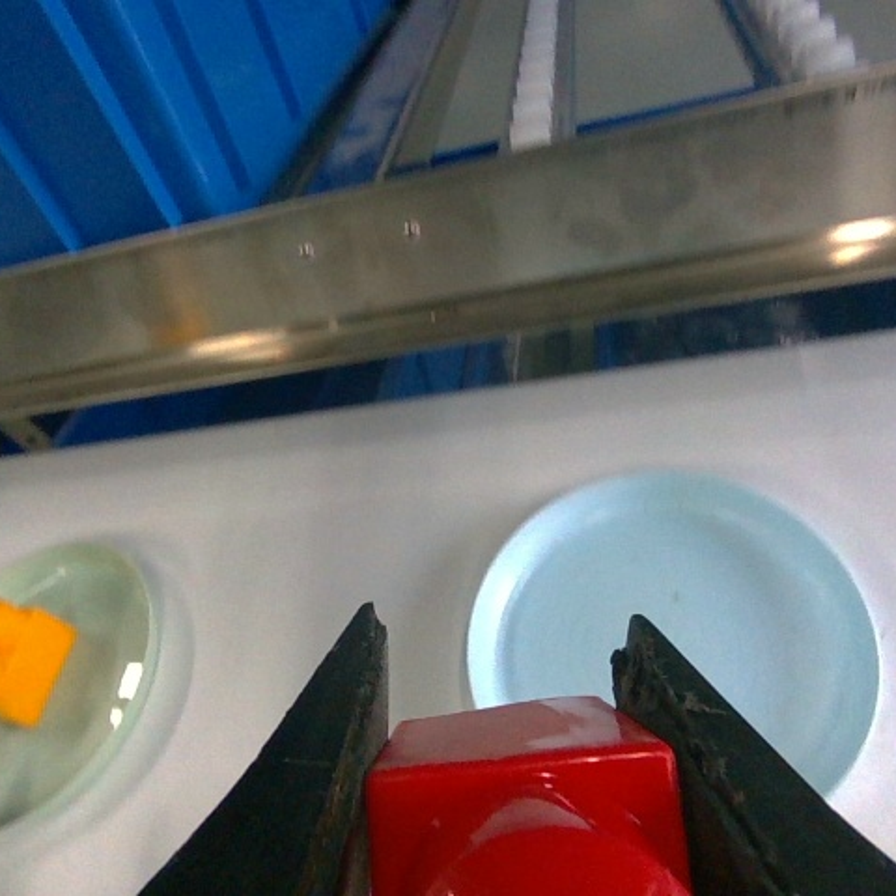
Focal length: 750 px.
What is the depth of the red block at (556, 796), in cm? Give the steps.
Physical span ~ 3.2 cm
Opposite edges: (366, 796), (680, 796)
Span in pixels = 680 - 366 = 314 px
Distance from the camera = focal length * physical span / span in pixels = 750 * 3.2 / 314 = 7.6 cm
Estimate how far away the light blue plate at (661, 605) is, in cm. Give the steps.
Physical span ~ 17.9 cm
Opposite edges: (494, 563), (877, 661)
Span in pixels = sqrt((877 - 494)**2 + (661 - 563)**2) = 395 px
Distance from the camera = focal length * physical span / span in pixels = 750 * 17.9 / 395 = 34.0 cm
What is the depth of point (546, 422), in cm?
46.6
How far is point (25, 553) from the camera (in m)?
0.543
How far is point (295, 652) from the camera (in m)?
0.422
